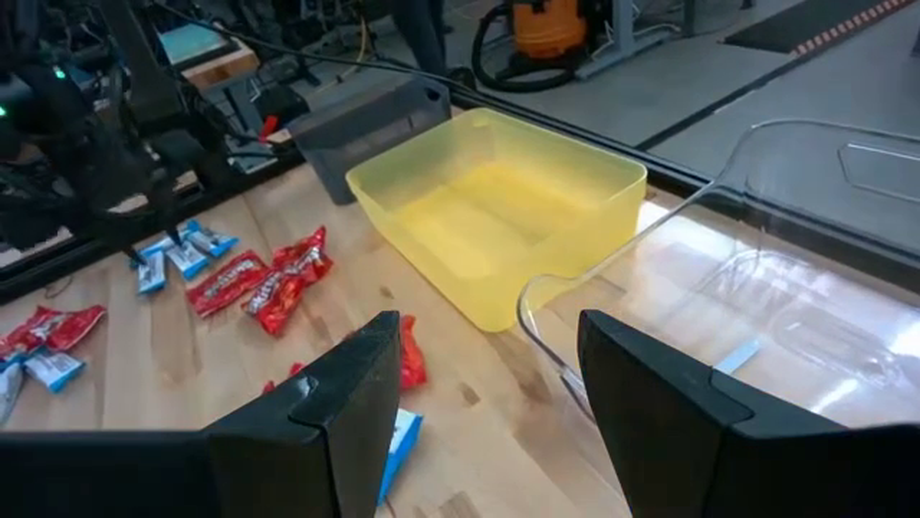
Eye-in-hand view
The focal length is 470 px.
### Facing the lens head-on, would the red packet @ (237, 278) be off to your right or left?
right

### Sorting detections by x descending, would the red packet @ (237, 278) come before or after an object sitting exactly at the image centre?
after

